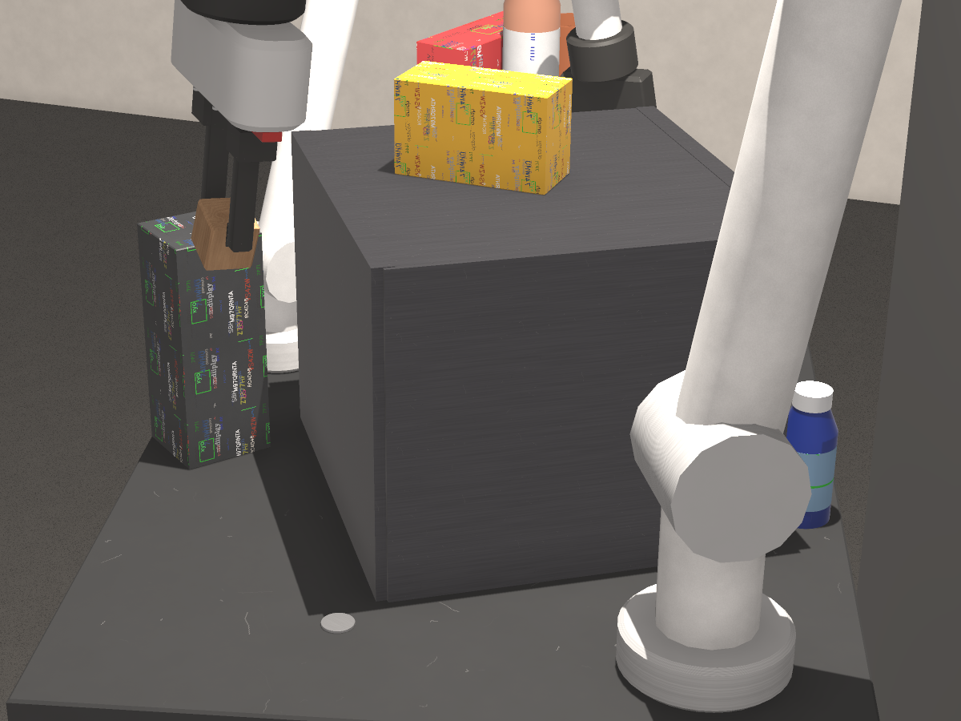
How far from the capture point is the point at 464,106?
1363 millimetres

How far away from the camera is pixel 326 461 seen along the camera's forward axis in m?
1.493

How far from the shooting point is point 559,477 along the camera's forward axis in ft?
4.364

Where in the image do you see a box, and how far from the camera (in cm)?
(203, 347), 148.2 cm

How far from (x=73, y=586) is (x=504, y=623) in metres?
0.317

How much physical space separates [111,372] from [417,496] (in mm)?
2599

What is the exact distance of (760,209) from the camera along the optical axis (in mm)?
1106

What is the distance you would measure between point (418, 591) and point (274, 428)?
303 mm

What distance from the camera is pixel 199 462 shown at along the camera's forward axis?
1.519m

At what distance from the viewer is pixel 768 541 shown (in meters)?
1.175

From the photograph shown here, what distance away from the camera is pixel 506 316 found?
4.154 ft

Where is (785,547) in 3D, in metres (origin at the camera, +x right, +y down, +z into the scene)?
(0.232, 0.143, 1.412)

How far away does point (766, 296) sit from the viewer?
1.121 m

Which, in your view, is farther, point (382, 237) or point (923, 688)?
point (923, 688)

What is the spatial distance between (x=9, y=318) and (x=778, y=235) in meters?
3.184

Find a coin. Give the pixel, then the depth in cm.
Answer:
[338,622], 130.6 cm

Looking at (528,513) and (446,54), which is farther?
(446,54)

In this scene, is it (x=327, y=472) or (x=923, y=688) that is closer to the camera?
(x=327, y=472)

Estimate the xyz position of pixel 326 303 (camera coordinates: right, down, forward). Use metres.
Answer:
(-0.118, -0.044, 1.416)
